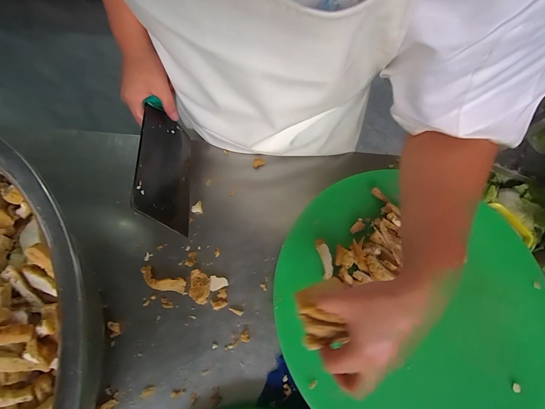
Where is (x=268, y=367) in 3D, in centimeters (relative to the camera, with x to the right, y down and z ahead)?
(-0.6, 23.9, 37.1)

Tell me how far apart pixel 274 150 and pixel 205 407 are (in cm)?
37.9

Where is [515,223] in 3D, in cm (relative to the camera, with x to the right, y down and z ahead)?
(41.1, 3.2, 42.7)

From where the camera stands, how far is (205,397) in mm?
359

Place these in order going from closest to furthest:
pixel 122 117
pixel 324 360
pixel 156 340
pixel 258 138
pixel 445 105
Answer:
1. pixel 445 105
2. pixel 324 360
3. pixel 258 138
4. pixel 156 340
5. pixel 122 117

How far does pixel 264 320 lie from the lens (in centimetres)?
39.4

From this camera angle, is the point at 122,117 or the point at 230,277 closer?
the point at 230,277

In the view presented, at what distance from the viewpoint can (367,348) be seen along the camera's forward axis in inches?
9.04

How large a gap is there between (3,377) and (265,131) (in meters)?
0.377

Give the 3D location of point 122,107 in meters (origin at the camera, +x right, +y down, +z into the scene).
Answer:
(-1.147, -0.737, 1.928)

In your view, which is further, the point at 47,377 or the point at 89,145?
the point at 89,145

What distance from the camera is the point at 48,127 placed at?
1.532 m

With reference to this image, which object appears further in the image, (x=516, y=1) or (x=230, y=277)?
(x=230, y=277)

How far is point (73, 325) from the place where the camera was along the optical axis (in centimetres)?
22.1

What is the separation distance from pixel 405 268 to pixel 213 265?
0.948 feet

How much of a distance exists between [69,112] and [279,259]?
1.987 metres

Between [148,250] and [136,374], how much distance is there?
0.182 metres

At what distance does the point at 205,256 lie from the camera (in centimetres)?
42.4

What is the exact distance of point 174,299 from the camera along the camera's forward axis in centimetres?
40.2

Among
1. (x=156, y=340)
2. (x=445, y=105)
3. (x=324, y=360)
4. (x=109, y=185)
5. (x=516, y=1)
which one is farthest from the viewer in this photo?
(x=109, y=185)

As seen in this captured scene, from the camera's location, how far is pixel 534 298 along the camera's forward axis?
391mm

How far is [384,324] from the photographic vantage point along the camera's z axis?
23.0 centimetres

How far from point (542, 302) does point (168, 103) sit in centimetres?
63.3
